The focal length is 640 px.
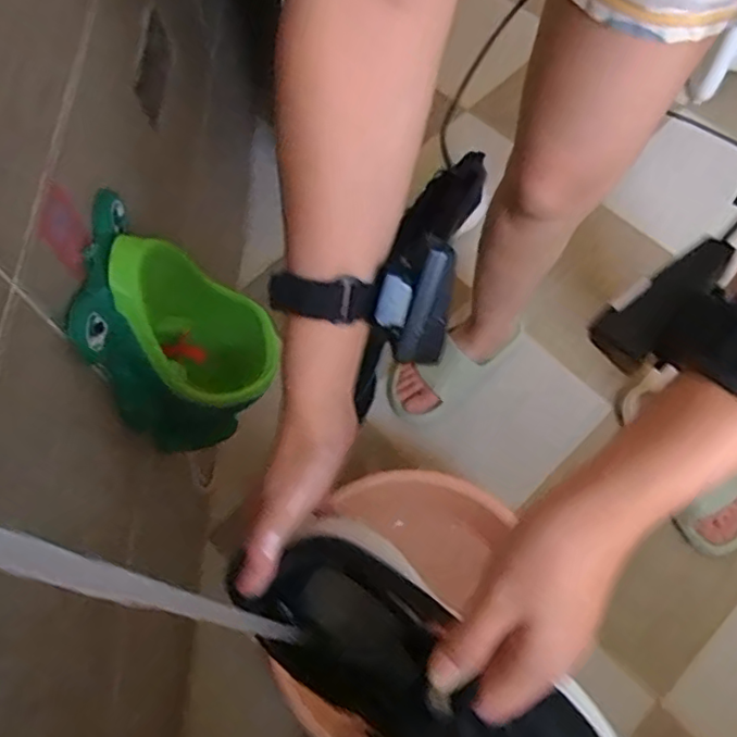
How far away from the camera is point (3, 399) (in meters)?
0.461

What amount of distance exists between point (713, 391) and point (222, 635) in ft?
2.605

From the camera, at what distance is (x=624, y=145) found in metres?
0.584

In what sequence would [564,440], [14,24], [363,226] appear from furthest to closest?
[564,440] > [14,24] > [363,226]

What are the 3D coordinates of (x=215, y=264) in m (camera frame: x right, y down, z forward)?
(-0.250, -0.169, 1.055)

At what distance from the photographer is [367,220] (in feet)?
1.127

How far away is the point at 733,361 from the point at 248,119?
3.248ft

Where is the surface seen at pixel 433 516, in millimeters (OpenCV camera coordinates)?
(91, 209, 895)

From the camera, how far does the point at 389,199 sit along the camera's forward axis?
0.348m

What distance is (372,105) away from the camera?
1.042ft

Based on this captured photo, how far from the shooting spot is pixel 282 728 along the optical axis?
83.8 cm

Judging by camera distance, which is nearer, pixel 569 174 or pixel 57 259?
pixel 57 259

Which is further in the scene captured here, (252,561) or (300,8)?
(252,561)

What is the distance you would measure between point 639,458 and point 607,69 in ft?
1.324

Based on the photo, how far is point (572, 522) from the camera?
0.273 metres

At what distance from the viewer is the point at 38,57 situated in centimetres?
51.4

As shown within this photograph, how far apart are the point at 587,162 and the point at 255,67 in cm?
68.7

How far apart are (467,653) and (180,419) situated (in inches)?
20.05

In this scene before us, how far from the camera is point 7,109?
46.9 centimetres

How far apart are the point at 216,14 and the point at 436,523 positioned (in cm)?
79.5

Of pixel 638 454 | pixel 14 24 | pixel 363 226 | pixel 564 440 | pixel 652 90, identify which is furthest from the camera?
pixel 564 440

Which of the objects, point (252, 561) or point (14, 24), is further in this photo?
point (14, 24)

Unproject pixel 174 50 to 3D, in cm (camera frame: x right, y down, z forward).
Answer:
(-24.1, -39.5, 80.9)
